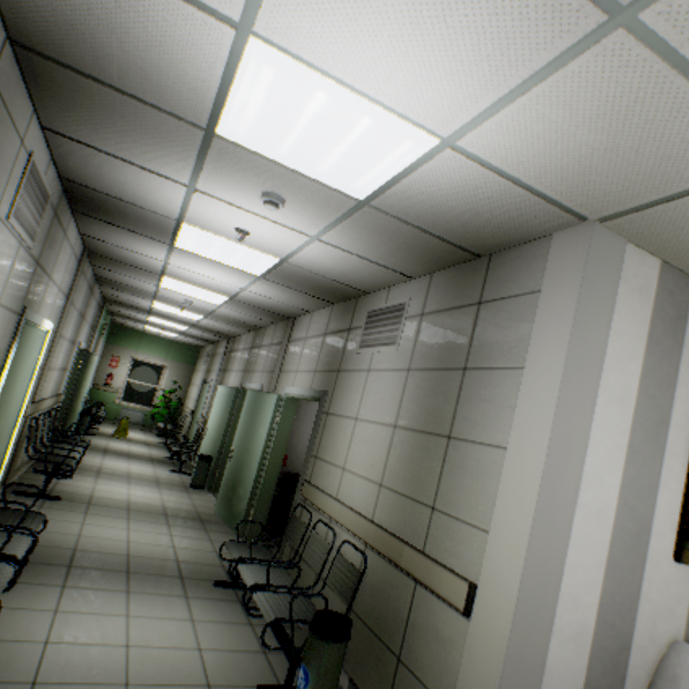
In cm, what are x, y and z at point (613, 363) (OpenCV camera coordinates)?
(155, 11, 288)

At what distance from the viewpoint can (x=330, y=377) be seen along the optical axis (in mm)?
6017

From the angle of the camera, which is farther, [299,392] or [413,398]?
[299,392]

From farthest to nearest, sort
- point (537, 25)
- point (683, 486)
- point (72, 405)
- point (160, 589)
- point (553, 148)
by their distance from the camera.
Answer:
point (72, 405) → point (160, 589) → point (683, 486) → point (553, 148) → point (537, 25)

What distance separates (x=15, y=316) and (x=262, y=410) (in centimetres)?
373

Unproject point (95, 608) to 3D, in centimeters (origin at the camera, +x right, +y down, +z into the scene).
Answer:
(-194, 209, 419)

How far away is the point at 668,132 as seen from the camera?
2.00 m

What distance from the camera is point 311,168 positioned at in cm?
318

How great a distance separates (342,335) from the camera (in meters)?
6.09

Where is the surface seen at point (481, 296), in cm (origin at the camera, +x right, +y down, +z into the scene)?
(99, -34, 365)

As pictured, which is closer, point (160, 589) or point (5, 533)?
point (5, 533)

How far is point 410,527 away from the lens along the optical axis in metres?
3.61

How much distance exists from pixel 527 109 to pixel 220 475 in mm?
9301

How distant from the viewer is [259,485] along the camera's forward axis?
7295 millimetres

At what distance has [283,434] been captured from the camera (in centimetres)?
740

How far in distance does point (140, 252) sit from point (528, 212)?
16.9 ft

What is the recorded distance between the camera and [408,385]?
4249 mm

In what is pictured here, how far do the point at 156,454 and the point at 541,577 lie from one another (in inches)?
492

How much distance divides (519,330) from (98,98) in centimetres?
278

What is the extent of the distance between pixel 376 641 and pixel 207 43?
369cm

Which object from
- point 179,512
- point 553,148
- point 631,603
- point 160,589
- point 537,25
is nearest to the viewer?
point 537,25

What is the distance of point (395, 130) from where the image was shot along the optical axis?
8.35ft
